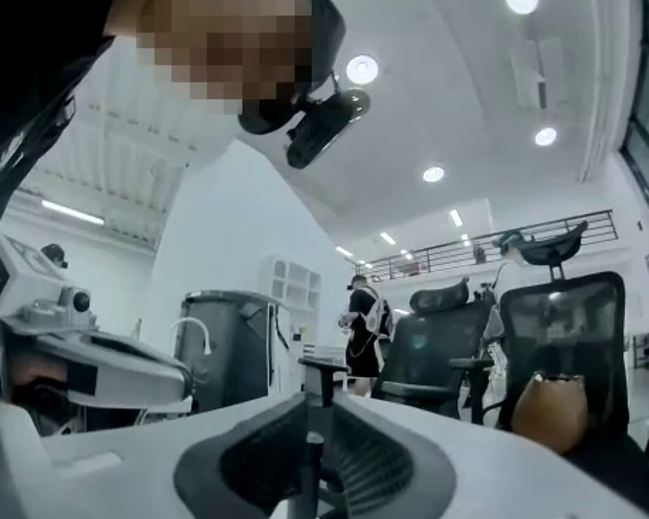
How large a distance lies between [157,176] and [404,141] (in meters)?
5.17

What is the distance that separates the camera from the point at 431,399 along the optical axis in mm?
399

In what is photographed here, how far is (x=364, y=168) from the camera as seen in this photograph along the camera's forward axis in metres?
5.89

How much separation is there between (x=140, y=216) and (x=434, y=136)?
627.4 cm

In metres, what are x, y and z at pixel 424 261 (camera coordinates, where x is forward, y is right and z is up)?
(5.879, 2.855, -0.012)

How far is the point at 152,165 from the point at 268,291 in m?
2.19

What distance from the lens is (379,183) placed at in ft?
20.74

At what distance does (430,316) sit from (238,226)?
2489 mm

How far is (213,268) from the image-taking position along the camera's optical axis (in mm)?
2294

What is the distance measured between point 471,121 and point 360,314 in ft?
16.85

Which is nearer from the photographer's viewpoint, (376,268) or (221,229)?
(221,229)

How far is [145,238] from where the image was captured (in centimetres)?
383.1

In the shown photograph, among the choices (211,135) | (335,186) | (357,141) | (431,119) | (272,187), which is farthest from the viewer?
(335,186)

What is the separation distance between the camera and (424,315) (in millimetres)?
1049

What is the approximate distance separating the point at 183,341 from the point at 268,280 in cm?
157.3

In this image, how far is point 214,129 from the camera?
158.9cm

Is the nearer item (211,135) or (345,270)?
(211,135)

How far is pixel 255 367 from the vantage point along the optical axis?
1.15m

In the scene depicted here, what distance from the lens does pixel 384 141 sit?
5008mm

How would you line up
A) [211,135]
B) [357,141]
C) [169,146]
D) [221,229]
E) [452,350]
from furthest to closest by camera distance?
[357,141] → [221,229] → [169,146] → [211,135] → [452,350]

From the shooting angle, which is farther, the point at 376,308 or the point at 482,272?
the point at 482,272

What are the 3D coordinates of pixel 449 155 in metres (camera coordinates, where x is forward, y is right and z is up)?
(5.051, 3.260, 2.795)

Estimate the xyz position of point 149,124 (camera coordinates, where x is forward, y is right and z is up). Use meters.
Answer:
(1.628, -1.704, 1.426)
